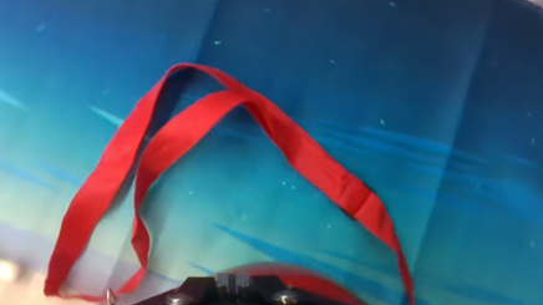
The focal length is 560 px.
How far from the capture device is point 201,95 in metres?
0.430

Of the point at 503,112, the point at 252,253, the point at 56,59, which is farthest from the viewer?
the point at 503,112

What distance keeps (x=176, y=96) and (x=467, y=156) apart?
24.3 centimetres

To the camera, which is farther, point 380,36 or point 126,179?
point 380,36

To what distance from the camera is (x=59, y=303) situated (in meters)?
0.413

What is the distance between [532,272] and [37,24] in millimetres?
442

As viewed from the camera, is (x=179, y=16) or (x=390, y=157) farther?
(x=390, y=157)

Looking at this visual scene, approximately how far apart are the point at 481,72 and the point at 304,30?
0.503 ft

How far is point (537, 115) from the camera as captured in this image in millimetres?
486

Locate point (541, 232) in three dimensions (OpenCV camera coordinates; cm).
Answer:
(22.4, 6.6, 48.7)

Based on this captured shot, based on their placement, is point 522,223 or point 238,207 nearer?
point 238,207

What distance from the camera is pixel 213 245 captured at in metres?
0.436

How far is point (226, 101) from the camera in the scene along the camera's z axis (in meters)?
0.398

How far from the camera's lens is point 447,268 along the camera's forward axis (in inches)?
18.56

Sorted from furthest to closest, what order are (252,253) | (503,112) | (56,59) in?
(503,112) > (252,253) > (56,59)

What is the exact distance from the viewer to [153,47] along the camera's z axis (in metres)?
0.425

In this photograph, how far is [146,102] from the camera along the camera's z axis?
42.0 cm

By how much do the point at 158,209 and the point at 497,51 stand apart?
307 millimetres

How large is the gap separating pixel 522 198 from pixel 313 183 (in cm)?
17.9

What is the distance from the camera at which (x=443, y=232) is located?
47.1cm

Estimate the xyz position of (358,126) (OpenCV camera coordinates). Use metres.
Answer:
(0.070, -0.021, 0.456)

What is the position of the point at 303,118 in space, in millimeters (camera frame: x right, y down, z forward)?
(25, -27, 448)

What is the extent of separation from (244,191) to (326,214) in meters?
0.069
